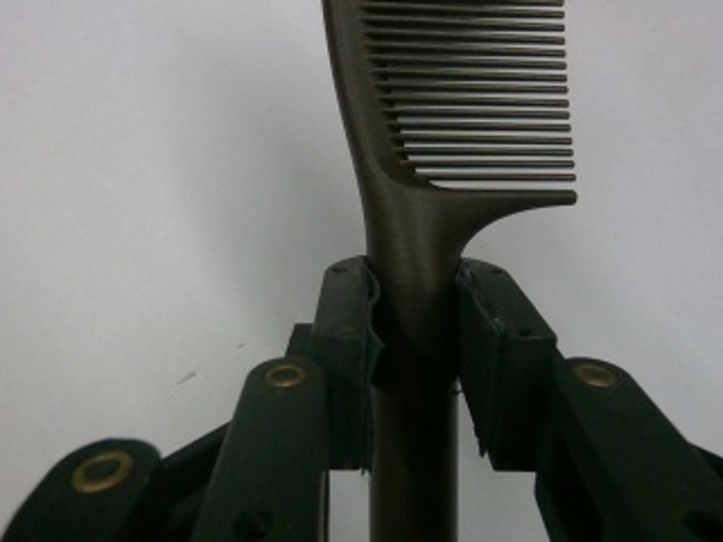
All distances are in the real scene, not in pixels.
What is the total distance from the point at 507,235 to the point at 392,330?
0.10 metres

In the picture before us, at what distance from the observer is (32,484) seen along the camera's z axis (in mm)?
146

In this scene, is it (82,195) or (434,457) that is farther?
(82,195)

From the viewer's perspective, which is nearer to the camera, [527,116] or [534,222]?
[527,116]

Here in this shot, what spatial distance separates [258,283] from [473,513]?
0.333ft

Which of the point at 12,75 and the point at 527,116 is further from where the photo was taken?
the point at 12,75

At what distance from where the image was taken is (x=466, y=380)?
0.285 ft

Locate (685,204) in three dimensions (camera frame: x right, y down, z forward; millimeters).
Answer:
(127, -26, 188)

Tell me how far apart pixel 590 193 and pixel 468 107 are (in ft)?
0.38

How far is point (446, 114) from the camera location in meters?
0.09

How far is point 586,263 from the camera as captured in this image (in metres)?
0.18

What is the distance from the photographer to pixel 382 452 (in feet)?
0.30

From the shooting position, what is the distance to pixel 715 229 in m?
0.19

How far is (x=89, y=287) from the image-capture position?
161 mm

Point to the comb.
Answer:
[425, 170]

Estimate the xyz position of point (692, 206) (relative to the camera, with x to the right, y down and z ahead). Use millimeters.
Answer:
(130, -25, 188)

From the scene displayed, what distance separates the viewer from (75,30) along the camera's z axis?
0.18 metres

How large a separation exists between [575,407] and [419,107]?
57 millimetres
